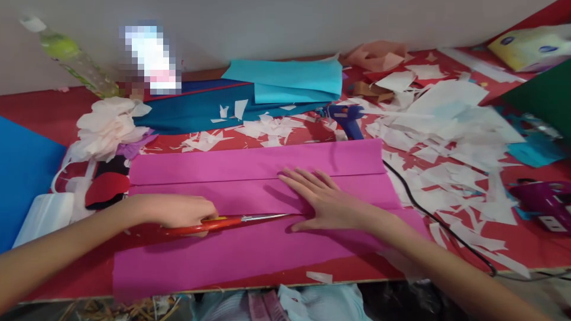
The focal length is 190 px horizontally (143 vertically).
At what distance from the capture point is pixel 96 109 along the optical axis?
337 mm

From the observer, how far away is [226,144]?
0.388 metres

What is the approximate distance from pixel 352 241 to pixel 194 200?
26.6 cm

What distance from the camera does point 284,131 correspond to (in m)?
0.418

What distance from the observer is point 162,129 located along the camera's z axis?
37.9 cm

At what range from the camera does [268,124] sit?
1.366 ft

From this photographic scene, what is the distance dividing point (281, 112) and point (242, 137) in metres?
0.129

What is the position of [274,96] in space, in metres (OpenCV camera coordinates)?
(-0.030, -0.203, 0.450)

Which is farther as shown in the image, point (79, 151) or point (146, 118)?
point (146, 118)

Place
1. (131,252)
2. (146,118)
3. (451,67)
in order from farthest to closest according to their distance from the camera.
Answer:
(451,67) → (146,118) → (131,252)

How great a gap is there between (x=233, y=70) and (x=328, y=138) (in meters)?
0.326

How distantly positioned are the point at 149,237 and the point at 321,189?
1.039ft

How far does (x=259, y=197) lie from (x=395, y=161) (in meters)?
0.282

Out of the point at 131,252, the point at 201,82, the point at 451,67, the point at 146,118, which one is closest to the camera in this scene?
the point at 131,252

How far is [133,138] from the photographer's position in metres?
0.348

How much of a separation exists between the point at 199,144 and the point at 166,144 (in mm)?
76

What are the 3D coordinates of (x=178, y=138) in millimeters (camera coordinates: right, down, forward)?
(-243, -69, 379)

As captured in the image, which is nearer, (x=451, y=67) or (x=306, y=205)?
(x=306, y=205)

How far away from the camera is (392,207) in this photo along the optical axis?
375 mm

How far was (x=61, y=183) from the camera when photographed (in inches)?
11.31

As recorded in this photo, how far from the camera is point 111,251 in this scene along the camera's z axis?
0.831 feet

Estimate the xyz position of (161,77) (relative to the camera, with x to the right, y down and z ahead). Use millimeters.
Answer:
(-296, -267, 392)
